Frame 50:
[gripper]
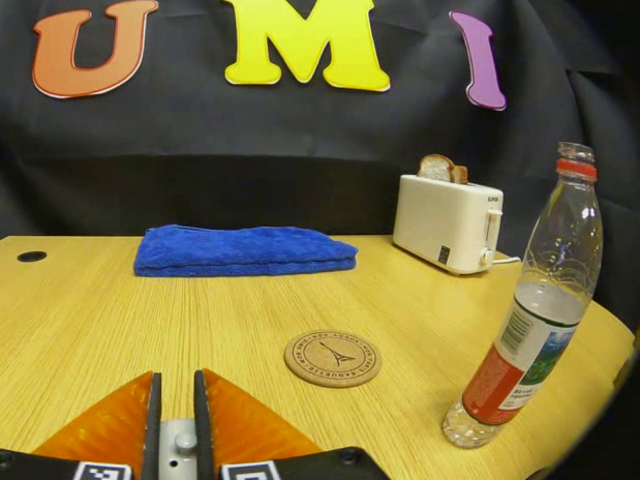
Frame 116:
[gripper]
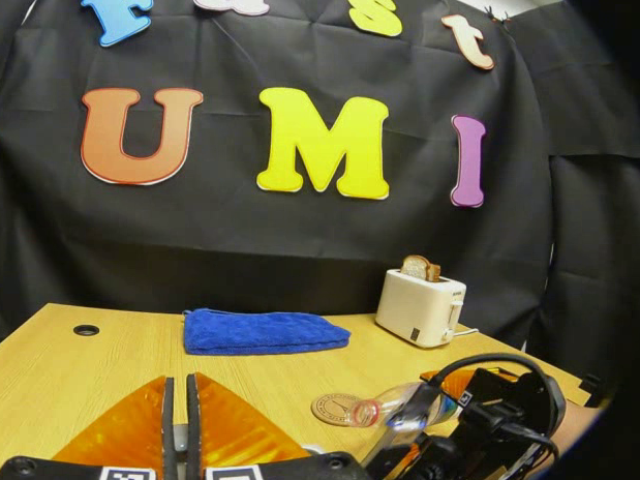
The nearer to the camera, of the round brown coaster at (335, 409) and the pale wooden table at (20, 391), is the pale wooden table.
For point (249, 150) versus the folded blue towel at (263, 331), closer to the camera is the folded blue towel at (263, 331).
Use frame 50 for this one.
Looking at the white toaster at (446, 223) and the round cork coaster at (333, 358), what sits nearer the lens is the round cork coaster.
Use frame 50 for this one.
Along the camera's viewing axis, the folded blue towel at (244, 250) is 47.1 centimeters out.
